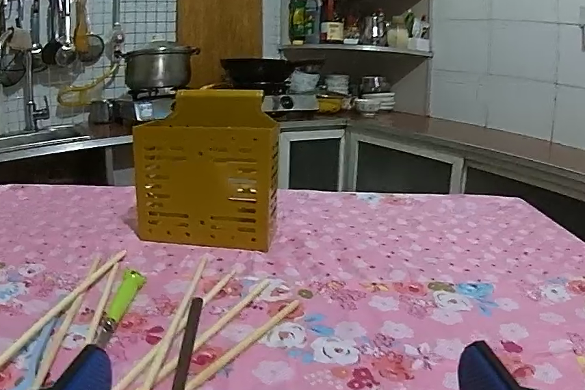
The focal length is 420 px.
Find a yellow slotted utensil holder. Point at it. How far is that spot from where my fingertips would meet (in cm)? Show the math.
Where the fingertips would meet: at (286, 338), depth ≈ 12.9 cm
Yellow slotted utensil holder: at (206, 190), depth ≈ 43.9 cm
Forward = object depth - fingertip depth = 43.9 - 12.9 = 31.0 cm
Right of the fingertips ≈ -8.1 cm
Down from the fingertips ≈ -6.9 cm
Total distance = √(forward² + right² + down²) = √(31.0² + (-8.1)² + (-6.9)²) = 32.8 cm
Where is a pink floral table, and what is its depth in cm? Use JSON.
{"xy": [487, 306], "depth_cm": 34.3}
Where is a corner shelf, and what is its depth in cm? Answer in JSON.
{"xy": [361, 50], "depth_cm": 180.2}
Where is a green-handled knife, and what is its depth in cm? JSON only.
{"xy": [124, 291], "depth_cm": 33.8}
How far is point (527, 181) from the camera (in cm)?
100.6
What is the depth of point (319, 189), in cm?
164.7
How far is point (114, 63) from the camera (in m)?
1.575
